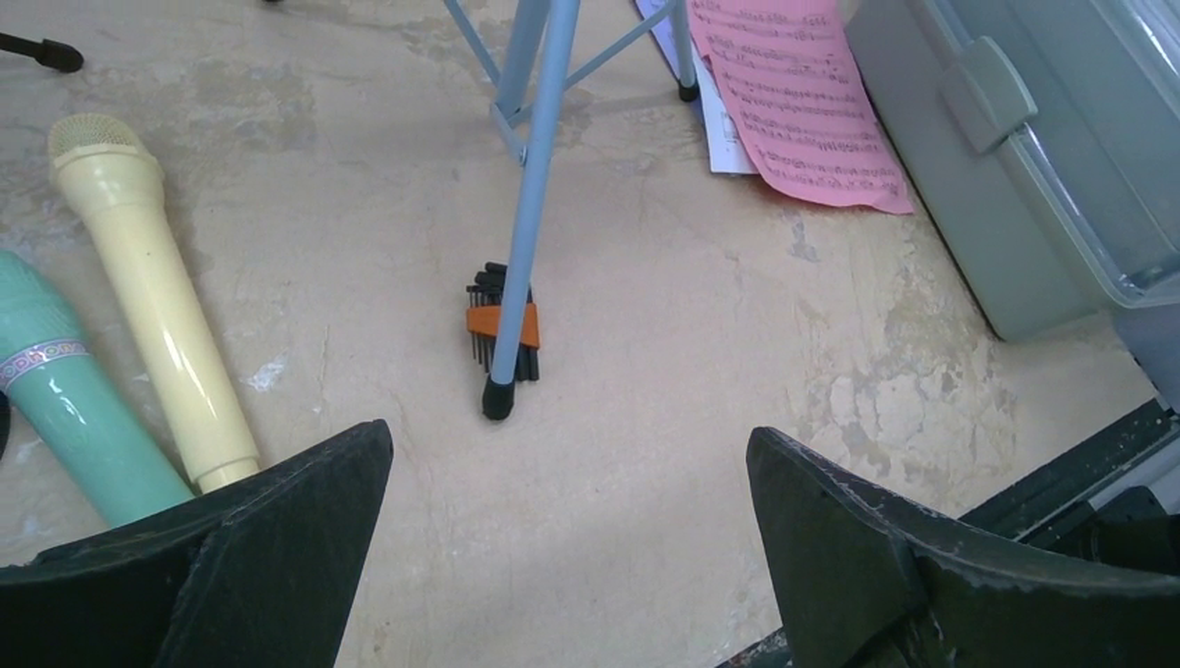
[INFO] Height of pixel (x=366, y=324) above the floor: 0.0 cm
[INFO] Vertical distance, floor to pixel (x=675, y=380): 0.0 cm
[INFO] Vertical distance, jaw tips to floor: 22.3 cm
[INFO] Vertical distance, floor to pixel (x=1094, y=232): 12.2 cm
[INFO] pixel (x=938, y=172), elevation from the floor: 3.6 cm
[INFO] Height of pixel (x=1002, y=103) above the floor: 12.3 cm
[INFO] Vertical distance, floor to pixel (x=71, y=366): 3.5 cm
